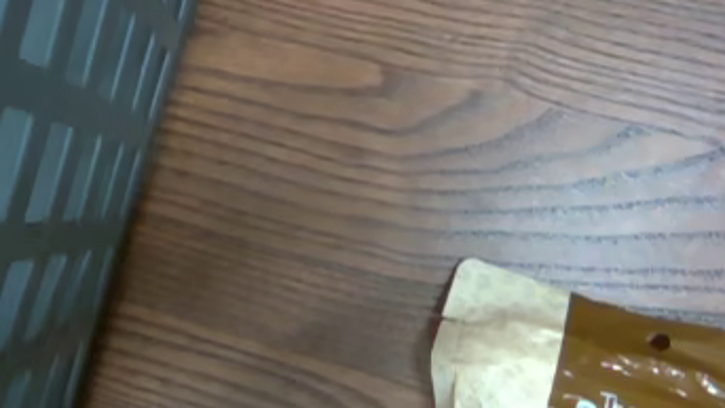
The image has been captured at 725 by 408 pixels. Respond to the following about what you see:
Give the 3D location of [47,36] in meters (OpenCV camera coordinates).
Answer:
(-0.076, -0.041, 0.162)

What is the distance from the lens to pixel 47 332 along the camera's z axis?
221 mm

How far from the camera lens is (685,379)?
0.815ft

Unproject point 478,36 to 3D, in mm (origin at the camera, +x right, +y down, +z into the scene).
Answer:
(45, -66, 281)

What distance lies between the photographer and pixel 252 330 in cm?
28.0

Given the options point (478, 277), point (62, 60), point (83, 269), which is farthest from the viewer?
point (478, 277)

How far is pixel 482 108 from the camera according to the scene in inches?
10.99

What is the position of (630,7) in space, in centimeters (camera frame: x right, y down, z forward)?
(10.2, -7.5, 27.8)

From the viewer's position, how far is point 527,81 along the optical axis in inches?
10.97

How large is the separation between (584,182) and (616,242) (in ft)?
0.085

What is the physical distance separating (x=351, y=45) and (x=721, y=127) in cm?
14.5

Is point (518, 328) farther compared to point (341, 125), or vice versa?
point (341, 125)

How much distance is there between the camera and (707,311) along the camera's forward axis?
0.891 feet

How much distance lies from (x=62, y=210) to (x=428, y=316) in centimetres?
14.5

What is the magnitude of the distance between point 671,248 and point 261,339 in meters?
0.164

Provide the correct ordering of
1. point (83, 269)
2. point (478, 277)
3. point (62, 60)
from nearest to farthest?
point (62, 60) < point (83, 269) < point (478, 277)

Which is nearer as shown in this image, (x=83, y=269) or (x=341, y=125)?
(x=83, y=269)

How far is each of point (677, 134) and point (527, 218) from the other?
6.4cm

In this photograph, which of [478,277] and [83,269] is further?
[478,277]

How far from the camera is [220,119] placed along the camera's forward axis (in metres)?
0.284

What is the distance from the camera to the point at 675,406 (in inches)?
9.51

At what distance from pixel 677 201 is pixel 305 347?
155mm

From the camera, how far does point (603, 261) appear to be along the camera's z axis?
10.80 inches
